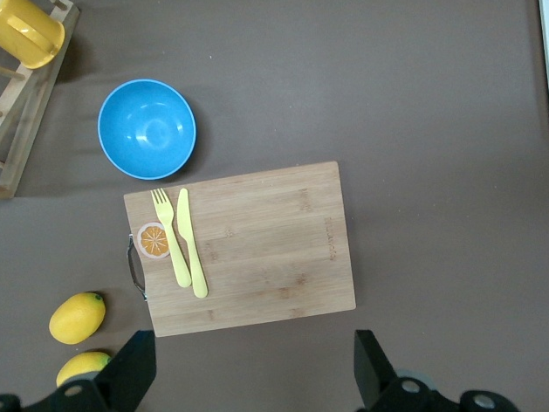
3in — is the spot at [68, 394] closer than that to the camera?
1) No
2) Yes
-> 1
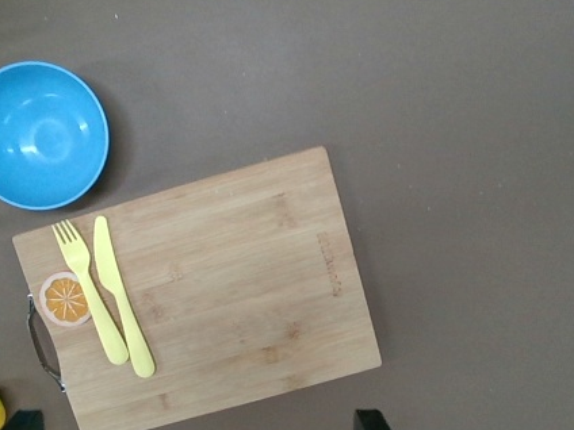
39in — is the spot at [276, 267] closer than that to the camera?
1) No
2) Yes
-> 2
